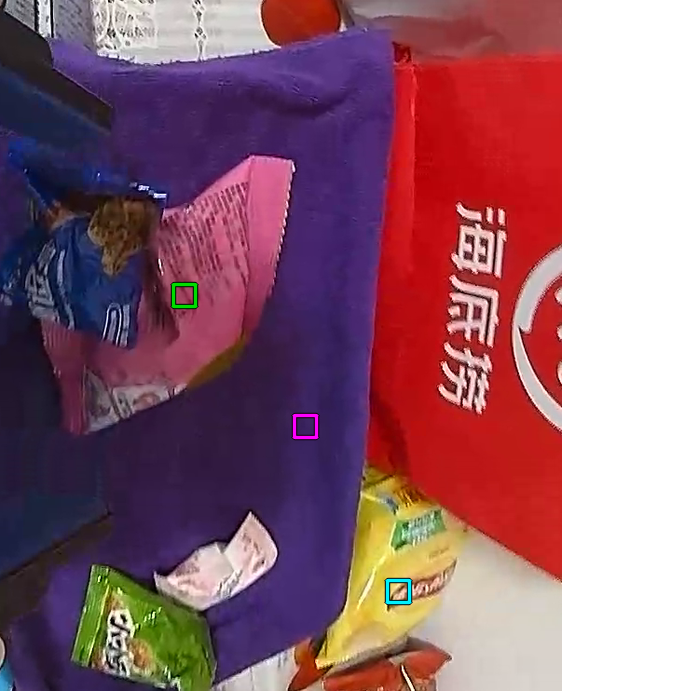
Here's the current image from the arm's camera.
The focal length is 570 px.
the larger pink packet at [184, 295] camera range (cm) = 19
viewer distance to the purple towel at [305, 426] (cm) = 32
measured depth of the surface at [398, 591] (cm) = 39
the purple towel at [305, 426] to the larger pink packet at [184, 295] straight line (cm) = 15
